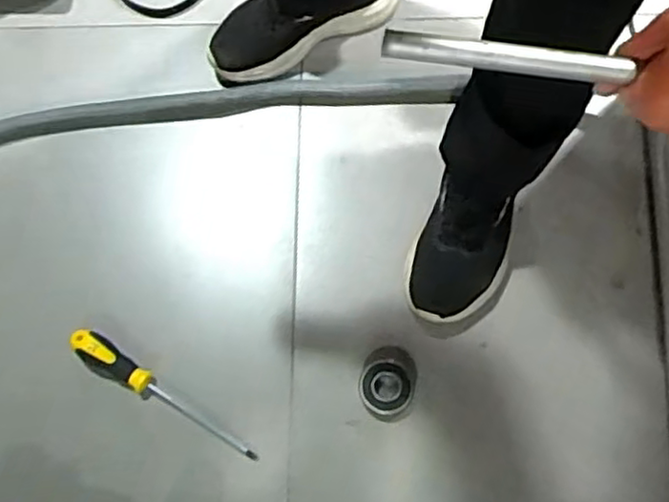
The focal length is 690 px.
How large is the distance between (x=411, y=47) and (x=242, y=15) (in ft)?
1.865

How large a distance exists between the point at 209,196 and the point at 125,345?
210 mm

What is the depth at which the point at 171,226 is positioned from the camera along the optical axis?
0.851 meters

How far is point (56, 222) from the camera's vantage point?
0.852 m

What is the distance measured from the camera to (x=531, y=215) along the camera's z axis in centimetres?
83.3

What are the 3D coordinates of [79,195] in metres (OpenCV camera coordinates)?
(-0.317, -0.069, 0.859)

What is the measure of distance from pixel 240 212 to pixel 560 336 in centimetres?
40.9

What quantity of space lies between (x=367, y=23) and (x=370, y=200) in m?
0.241

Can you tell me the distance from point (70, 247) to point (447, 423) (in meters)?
0.488

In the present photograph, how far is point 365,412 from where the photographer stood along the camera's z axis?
2.474ft

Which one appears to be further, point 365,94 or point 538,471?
point 365,94

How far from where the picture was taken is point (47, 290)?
820mm

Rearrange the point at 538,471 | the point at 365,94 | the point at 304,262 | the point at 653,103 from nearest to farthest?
the point at 653,103, the point at 538,471, the point at 304,262, the point at 365,94

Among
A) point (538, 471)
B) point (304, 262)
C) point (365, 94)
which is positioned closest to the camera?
point (538, 471)

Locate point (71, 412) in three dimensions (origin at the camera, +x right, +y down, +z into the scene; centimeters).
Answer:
(-29.7, 18.3, 78.0)

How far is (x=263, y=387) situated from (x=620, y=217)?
46.7 cm

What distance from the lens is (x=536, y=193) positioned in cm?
83.8

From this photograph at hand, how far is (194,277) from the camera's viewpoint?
2.732 ft

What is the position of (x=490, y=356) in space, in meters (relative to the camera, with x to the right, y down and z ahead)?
(0.177, 0.120, 0.788)

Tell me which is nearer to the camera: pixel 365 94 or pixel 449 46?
pixel 449 46

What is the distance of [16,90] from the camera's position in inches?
36.28

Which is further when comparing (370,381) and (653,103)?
(370,381)

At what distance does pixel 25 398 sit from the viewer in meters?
0.751
